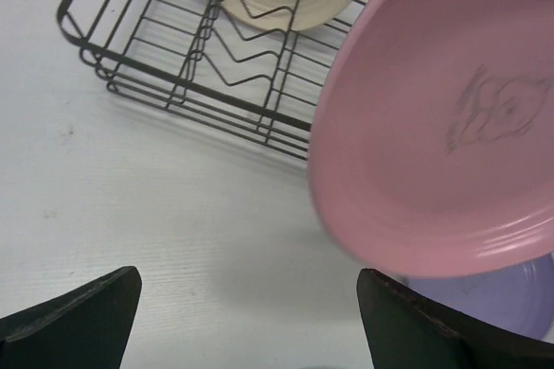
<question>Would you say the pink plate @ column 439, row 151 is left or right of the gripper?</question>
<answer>Right.</answer>
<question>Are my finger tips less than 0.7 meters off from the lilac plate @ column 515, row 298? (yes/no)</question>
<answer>Yes.</answer>
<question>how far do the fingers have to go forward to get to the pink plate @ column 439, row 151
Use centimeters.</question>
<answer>Approximately 7 centimeters.</answer>
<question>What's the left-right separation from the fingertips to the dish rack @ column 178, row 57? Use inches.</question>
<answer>Left: 3 inches.</answer>
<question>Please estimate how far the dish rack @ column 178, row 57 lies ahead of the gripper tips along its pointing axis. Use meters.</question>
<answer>Approximately 0.33 meters.</answer>
